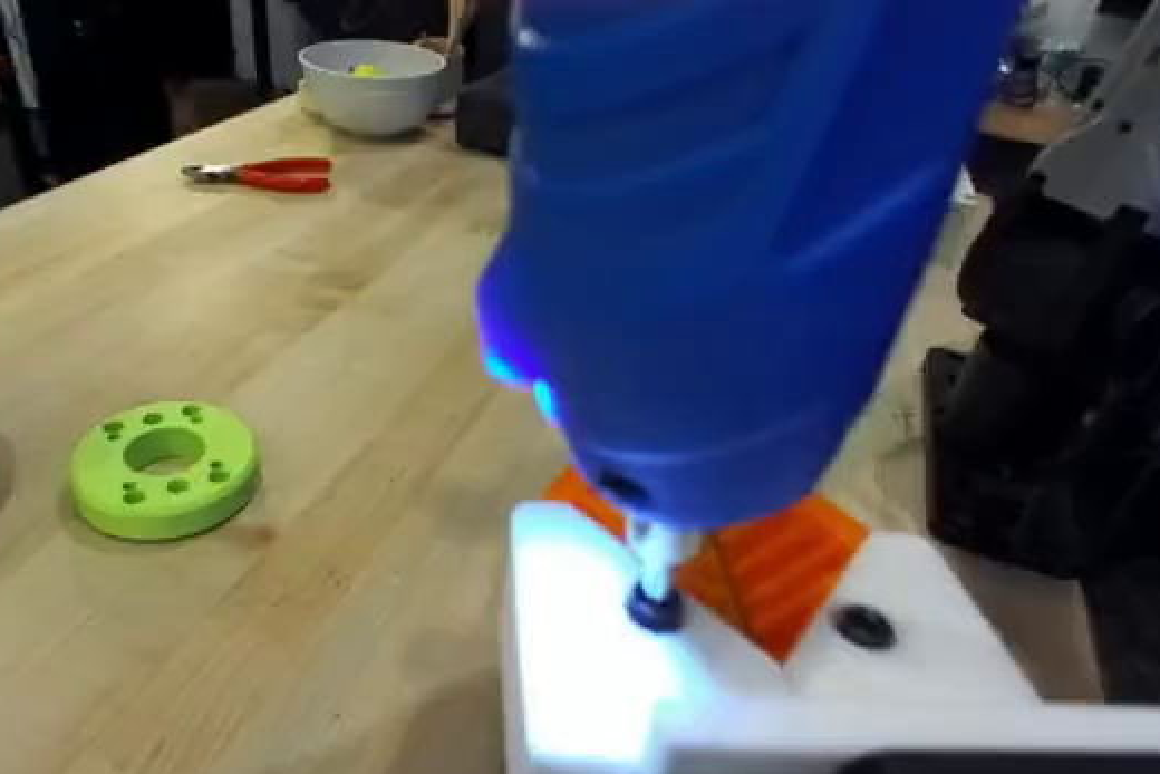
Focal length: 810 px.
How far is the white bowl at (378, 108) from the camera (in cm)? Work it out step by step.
Physical size ≈ 13.5 cm
Edge pixels: (306, 88), (440, 88)
Size in pixels = 440 - 306 = 134 px
Depth = focal length × physical size / size in pixels = 810 × 13.5 / 134 = 81.6 cm
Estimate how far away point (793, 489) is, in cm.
10.2
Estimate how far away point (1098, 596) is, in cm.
38.7
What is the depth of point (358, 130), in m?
0.84
